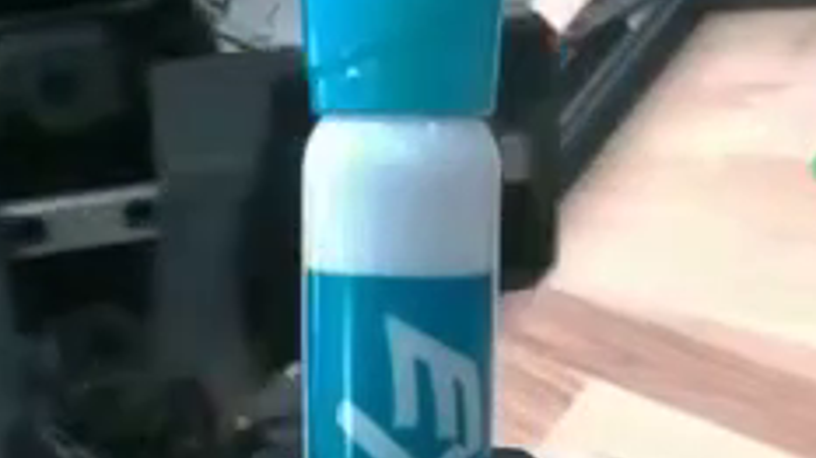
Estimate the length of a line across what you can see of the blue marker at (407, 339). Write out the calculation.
Actual span ≈ 1.5 cm
Edge pixels: (306, 339), (492, 339)
Span in the image = 492 − 306 = 186 px
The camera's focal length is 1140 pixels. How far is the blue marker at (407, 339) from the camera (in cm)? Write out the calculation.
Depth = focal length × actual span / span in the image = 1140 × 1.5 / 186 = 9.2 cm
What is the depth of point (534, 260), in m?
0.23
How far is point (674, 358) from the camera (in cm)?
47.5
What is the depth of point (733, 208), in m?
0.51
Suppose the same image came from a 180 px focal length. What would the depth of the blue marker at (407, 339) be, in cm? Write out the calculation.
Depth = focal length × actual span / span in the image = 180 × 1.5 / 186 = 1.5 cm
